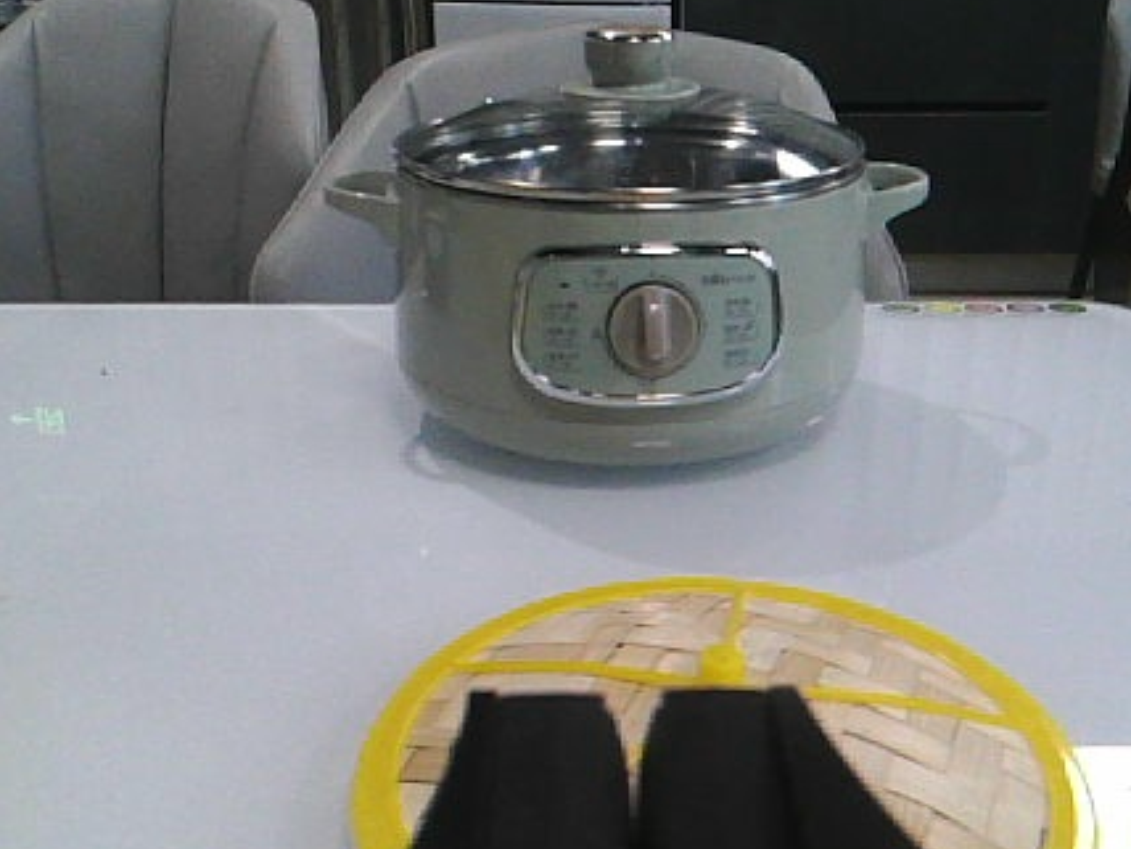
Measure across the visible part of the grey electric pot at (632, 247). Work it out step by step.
Actual span ~ 20.5 cm
Edge pixels: (502, 446), (697, 88)
Apparent span = sqrt((697 - 502)**2 + (446 - 88)**2) = 408 px
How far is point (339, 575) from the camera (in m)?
0.538
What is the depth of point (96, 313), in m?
0.851
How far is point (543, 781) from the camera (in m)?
0.103
